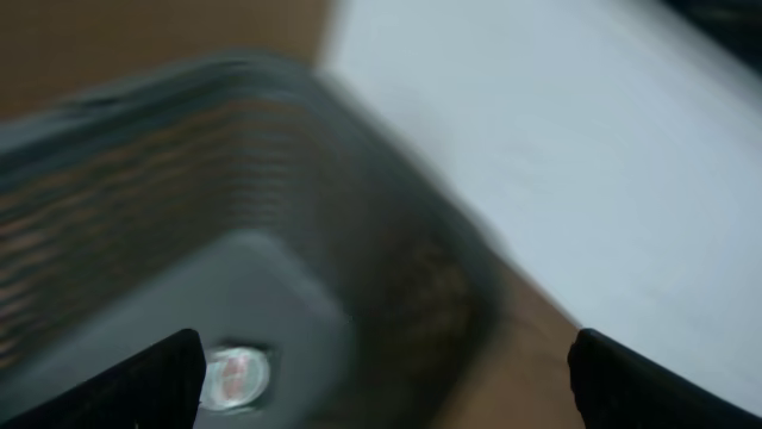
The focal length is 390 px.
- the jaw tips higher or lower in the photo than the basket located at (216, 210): lower
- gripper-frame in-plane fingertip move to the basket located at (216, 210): left by 19.1cm, then down by 11.5cm
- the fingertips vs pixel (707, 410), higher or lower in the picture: higher
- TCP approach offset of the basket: 32.4cm
